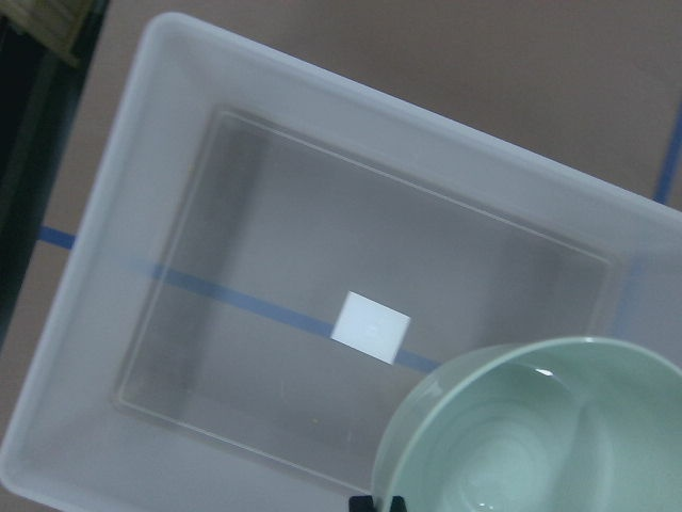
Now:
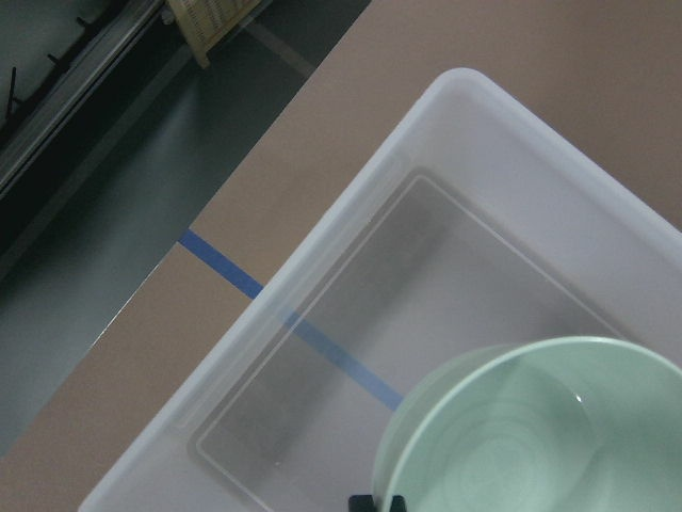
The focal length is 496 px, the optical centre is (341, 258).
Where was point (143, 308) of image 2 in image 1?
[30, 307]
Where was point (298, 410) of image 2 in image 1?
[191, 343]
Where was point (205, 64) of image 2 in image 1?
[74, 62]
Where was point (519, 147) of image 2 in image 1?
[254, 64]
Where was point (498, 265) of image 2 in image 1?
[316, 166]
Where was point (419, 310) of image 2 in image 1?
[262, 228]
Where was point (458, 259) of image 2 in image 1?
[281, 173]
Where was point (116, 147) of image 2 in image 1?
[21, 174]
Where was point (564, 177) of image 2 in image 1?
[296, 77]
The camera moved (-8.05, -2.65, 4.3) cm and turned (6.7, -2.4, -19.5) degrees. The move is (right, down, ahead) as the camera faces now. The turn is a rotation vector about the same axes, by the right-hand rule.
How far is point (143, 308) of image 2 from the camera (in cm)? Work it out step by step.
Same point in image 1: (30, 307)
Lens distortion: small
Without the rotation = (30, 307) rotated by (-6.7, 2.4, 19.5) degrees = (48, 261)
Parallax in x = 48 - 143 = -95 px
Pixels from centre = 48 - 341 = -293 px
Depth = (focal length * move right - pixels from centre * move ahead) / parallax = (496 * (-8.05) - (-293) * 4.3) / (-95) = (-3992.8 - (-1259.9)) / (-95) = -2732.9 / (-95) = 28.8 cm
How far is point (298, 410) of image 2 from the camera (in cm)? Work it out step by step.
Same point in image 1: (191, 343)
Lens distortion: small
Without the rotation = (191, 343) rotated by (-6.7, 2.4, 19.5) degrees = (181, 349)
Parallax in x = 181 - 298 = -117 px
Pixels from centre = 181 - 341 = -160 px
Depth = (focal length * move right - pixels from centre * move ahead) / parallax = (496 * (-8.05) - (-160) * 4.3) / (-117) = (-3992.8 - (-688)) / (-117) = -3304.8 / (-117) = 28.2 cm
